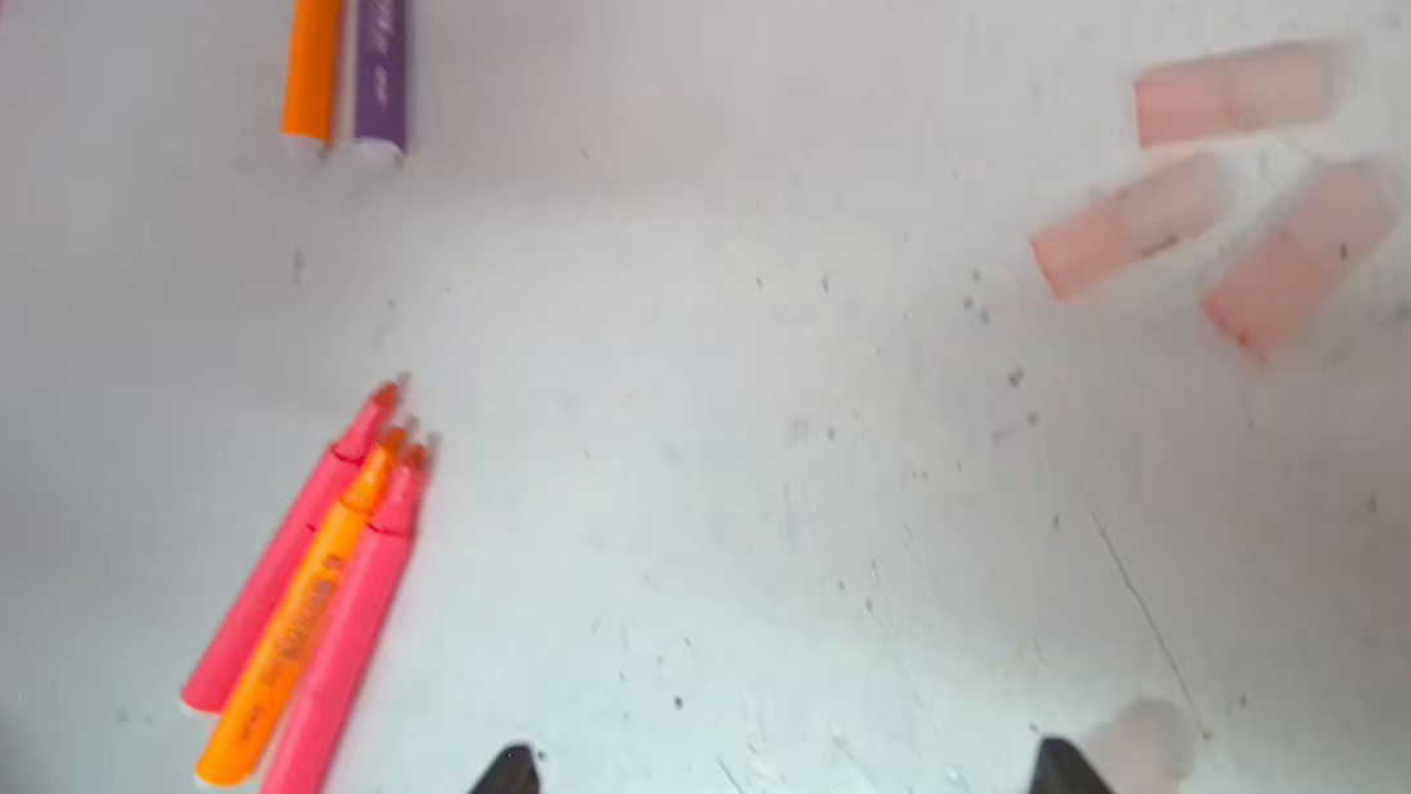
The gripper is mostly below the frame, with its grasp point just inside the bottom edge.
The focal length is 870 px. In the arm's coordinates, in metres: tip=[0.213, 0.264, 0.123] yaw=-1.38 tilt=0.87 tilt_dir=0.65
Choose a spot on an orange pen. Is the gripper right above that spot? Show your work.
Orange pen: at (267, 681)
Going straight down, the gripper lands at: (999, 677)
Error right in the image: about -0.224 m
Error up in the image: about -0.009 m
Image right, in the arm's axes = (cos(yaw), sin(yaw)) = (cos(-1.38), sin(-1.38)) = (0.190, -0.982)
Image up, in the arm's axes = (-sin(yaw), cos(yaw)) = (0.982, 0.190)
Move = error right * image right + error up * image up = -0.224 * (0.190, -0.982) + (-0.009) * (0.982, 0.190) = (-0.051, 0.218) m
Goal = tip + move = (0.213, 0.264) + (-0.051, 0.218) = (0.162, 0.482) m
Length of the move = sqrt((-0.051)^2 + 0.218^2) = 0.224 m
Lined up (within 0.02 m)? 0.224 >= 0.02, so no
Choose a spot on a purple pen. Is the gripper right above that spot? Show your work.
Purple pen: at (380, 47)
Going straight down, the gripper lands at: (999, 677)
Error right in the image: about -0.206 m
Error up in the image: about 0.195 m
Image right, in the arm's axes = (cos(yaw), sin(yaw)) = (cos(-1.38), sin(-1.38)) = (0.190, -0.982)
Image up, in the arm's axes = (-sin(yaw), cos(yaw)) = (0.982, 0.190)
Move = error right * image right + error up * image up = -0.206 * (0.190, -0.982) + 0.195 * (0.982, 0.190) = (0.152, 0.239) m
Goal = tip + move = (0.213, 0.264) + (0.152, 0.239) = (0.365, 0.503) m
Length of the move = sqrt(0.152^2 + 0.239^2) = 0.283 m
Lined up (within 0.02 m)? 0.283 >= 0.02, so no
